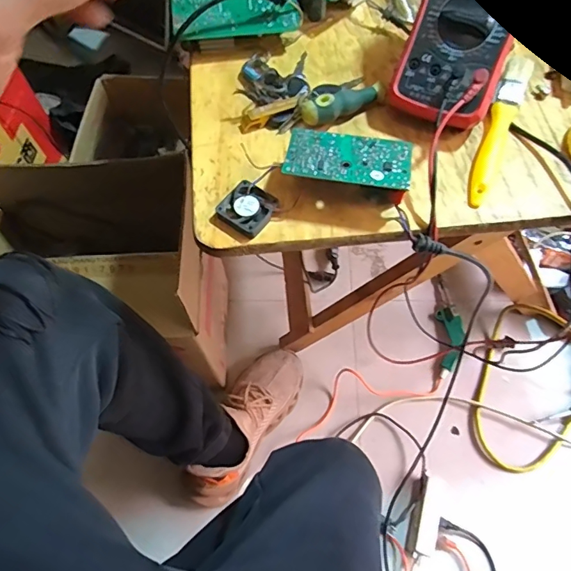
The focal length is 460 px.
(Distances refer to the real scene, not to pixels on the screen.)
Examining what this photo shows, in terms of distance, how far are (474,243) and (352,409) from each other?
396mm

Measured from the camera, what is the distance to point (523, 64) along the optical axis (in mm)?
436

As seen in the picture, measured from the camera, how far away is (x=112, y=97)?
1.00 m

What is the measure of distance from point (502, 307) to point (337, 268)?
329 mm

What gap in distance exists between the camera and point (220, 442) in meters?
0.69

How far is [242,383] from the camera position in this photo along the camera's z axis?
82.2cm

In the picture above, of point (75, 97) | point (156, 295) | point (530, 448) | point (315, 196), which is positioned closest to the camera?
point (315, 196)

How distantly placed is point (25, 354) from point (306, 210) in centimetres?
27.5

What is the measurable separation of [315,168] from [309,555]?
0.34 m

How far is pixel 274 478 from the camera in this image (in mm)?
508

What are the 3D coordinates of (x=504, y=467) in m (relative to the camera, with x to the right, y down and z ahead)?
(0.371, 0.309, 0.788)

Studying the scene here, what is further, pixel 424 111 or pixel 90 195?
pixel 90 195

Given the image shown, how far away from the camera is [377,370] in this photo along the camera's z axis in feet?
2.87

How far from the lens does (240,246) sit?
378 millimetres

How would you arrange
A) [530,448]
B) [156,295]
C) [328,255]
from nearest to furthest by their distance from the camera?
[156,295], [530,448], [328,255]

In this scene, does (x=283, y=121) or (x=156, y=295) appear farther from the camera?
(x=156, y=295)

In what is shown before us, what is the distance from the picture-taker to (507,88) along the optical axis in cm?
42.8

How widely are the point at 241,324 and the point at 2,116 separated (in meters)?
0.61

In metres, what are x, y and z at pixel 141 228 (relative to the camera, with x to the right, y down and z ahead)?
(-0.230, -0.090, 0.741)

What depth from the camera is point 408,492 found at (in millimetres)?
771

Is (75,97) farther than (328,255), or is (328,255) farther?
(75,97)

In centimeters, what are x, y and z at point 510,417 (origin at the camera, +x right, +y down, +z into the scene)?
(39.7, 23.2, 82.0)

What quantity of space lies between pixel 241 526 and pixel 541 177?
0.44 metres
